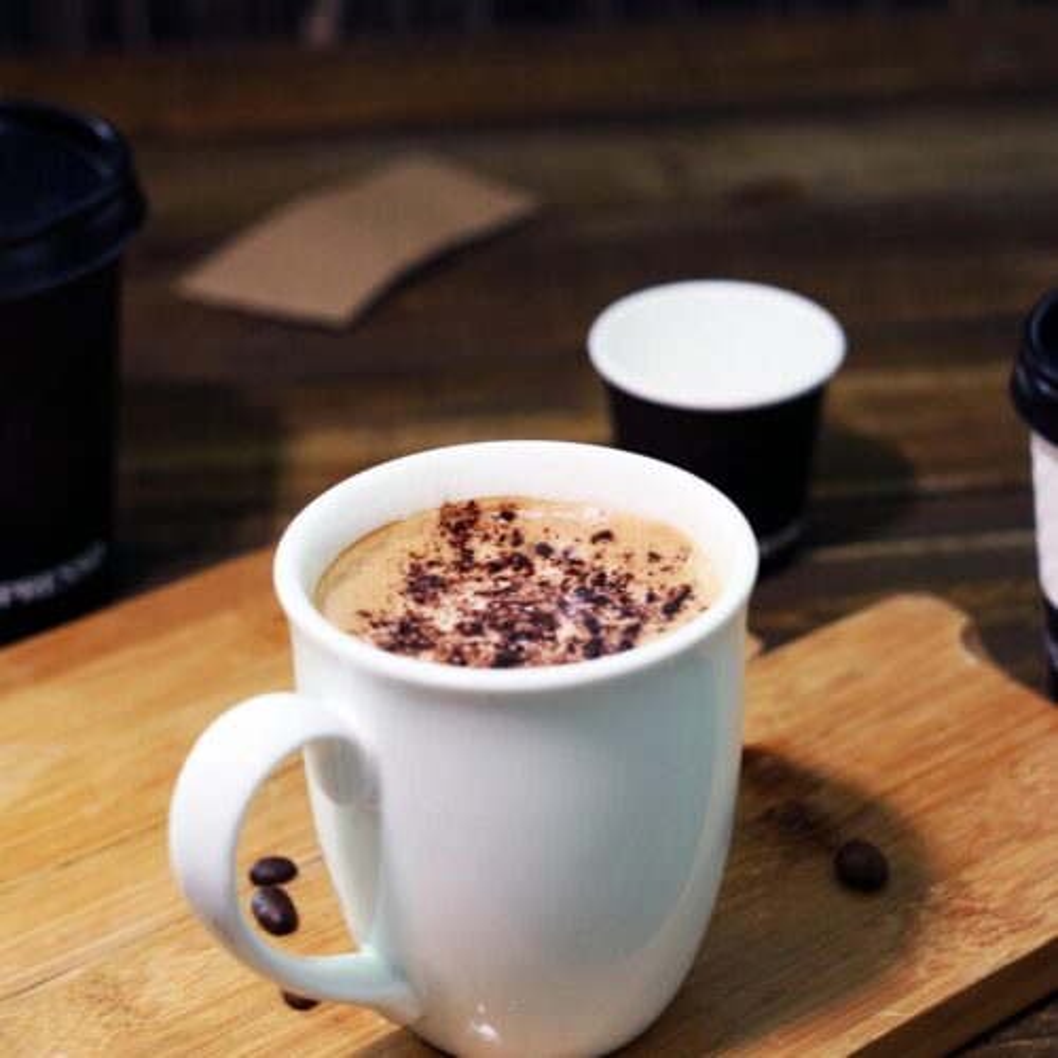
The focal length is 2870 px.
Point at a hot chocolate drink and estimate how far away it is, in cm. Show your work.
Pixel: (517, 582)
Opposite edges: (318, 591), (712, 578)
Size in the image = √((712 - 318)² + (591 - 578)²) = 394 px
True size ≈ 7.1 cm
Depth = focal length × true size / size in the image = 2870 × 7.1 / 394 = 51.7 cm
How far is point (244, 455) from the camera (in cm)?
79.0
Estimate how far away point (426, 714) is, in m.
0.478
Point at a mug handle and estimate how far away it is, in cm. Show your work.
Pixel: (221, 828)
Opposite edges: (221, 718), (322, 997)
Size in the image = √((322 - 221)² + (997 - 718)²) = 297 px
True size ≈ 4.9 cm
Depth = focal length × true size / size in the image = 2870 × 4.9 / 297 = 47.4 cm
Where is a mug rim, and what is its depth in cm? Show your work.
Pixel: (511, 678)
Opposite edges: (278, 593), (752, 585)
Size in the image = √((752 - 278)² + (593 - 585)²) = 474 px
True size ≈ 8.0 cm
Depth = focal length × true size / size in the image = 2870 × 8.0 / 474 = 48.4 cm
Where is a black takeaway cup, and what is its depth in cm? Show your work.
Pixel: (724, 390)
Opposite edges: (642, 290), (807, 494)
Size in the image = √((807 - 642)² + (494 - 290)²) = 262 px
True size ≈ 6.7 cm
Depth = focal length × true size / size in the image = 2870 × 6.7 / 262 = 73.4 cm
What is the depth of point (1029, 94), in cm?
104.5
